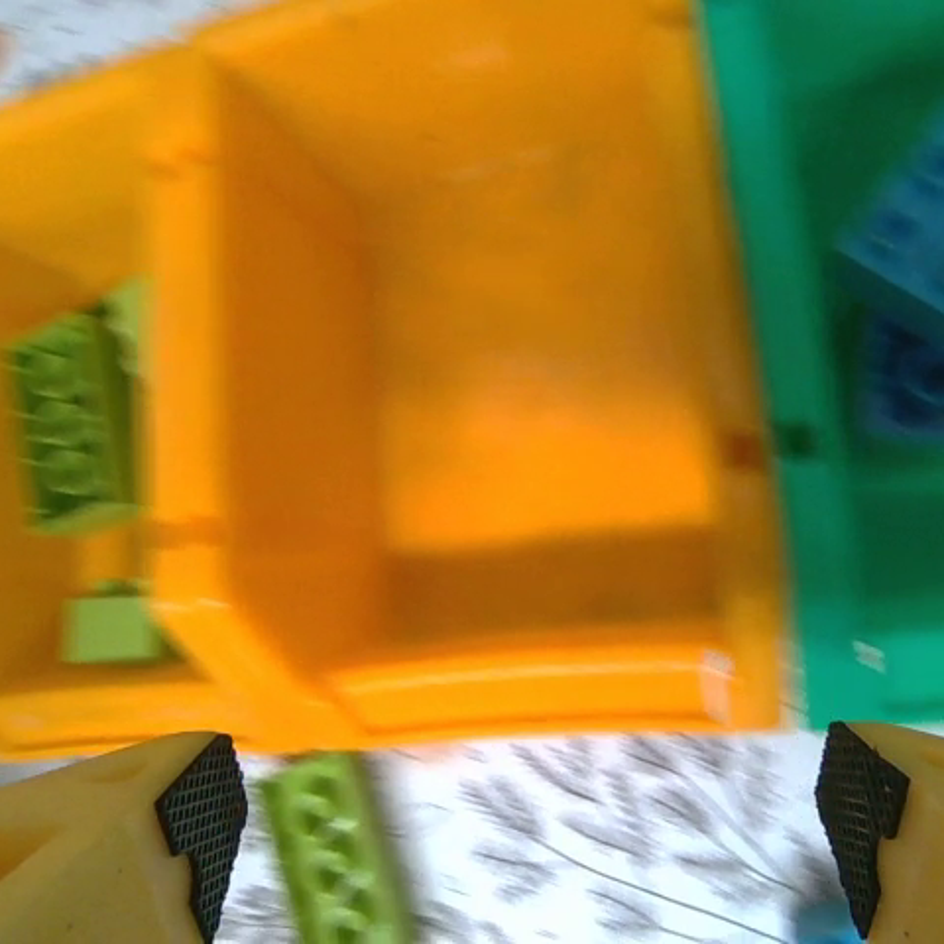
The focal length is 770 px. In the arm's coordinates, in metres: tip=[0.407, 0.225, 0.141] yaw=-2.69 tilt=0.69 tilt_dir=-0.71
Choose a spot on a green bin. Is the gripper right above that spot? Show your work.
Green bin: at (781, 394)
Spot straight below the gripper: (643, 695)
Error right in the picture ≈ 0.033 m
Error up in the picture ≈ 0.054 m
Picture right, in the arm's axes = (cos(yaw), sin(yaw)) = (cos(-2.69), sin(-2.69)) = (-0.900, -0.436)
Picture up, in the arm's axes = (-sin(yaw), cos(yaw)) = (0.436, -0.900)
Move = error right · picture right + error up · picture up = 0.033 · (-0.900, -0.436) + 0.054 · (0.436, -0.900) = (-0.006, -0.063) m
Target = tip + move = (0.407, 0.225) + (-0.006, -0.063) = (0.401, 0.162) m
Distance to move = √((-0.006)² + (-0.063)²) = 0.063 m
Lined up (within 0.02 m)? 0.063 ≥ 0.02, so no
